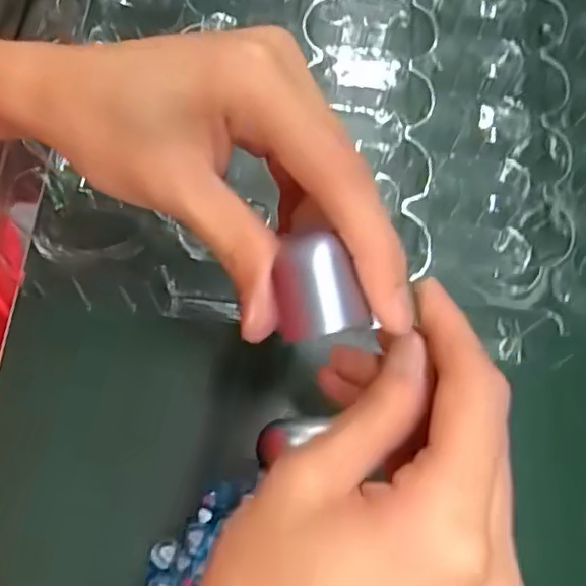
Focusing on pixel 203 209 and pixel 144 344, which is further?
pixel 144 344

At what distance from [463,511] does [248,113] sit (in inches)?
4.57

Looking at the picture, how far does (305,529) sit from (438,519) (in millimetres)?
35

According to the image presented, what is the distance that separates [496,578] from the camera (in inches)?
6.40

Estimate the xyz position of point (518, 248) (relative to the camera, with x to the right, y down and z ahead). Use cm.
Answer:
(12.0, -2.6, 34.5)

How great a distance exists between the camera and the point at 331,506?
176mm

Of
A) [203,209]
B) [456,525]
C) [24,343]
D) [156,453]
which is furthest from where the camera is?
[156,453]

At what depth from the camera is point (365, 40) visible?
35.9 centimetres

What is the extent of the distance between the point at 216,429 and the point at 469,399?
209 millimetres

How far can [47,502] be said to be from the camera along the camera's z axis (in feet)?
1.148

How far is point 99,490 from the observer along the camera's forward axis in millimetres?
357

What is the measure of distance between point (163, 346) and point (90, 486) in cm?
9.1

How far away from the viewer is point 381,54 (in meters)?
0.359

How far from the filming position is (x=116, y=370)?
340 mm

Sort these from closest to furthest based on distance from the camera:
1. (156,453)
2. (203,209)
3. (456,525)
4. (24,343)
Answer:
(456,525)
(203,209)
(24,343)
(156,453)

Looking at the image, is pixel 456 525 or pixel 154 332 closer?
pixel 456 525

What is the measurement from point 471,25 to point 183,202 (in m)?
0.258

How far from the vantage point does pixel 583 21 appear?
35.8 cm

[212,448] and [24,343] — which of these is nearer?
[24,343]

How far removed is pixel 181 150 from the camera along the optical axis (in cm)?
18.3

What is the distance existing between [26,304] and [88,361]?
4.6cm

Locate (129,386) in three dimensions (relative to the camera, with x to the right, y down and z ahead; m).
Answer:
(-0.091, 0.049, 0.345)

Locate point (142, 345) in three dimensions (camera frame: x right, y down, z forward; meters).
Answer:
(-0.082, 0.027, 0.336)
